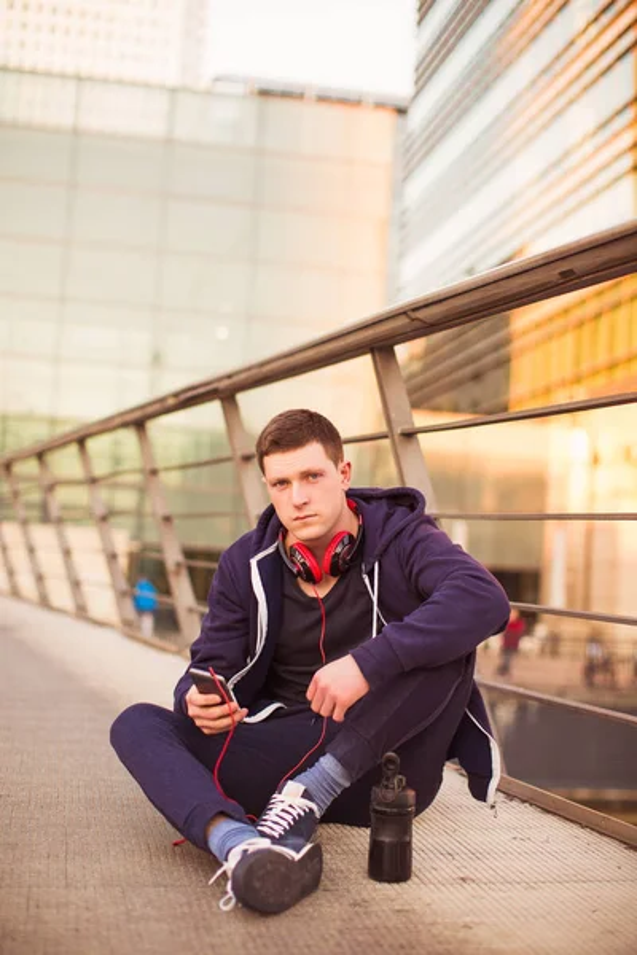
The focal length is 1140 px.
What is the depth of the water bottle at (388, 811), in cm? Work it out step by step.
Opposite edges: (394, 754), (389, 884)
Real span: about 23.4 cm
Apparent span = sqrt((394 - 389)^2 + (884 - 754)^2) = 130 px
Depth = focal length * real span / apparent span = 1140 * 23.4 / 130 = 205.2 cm
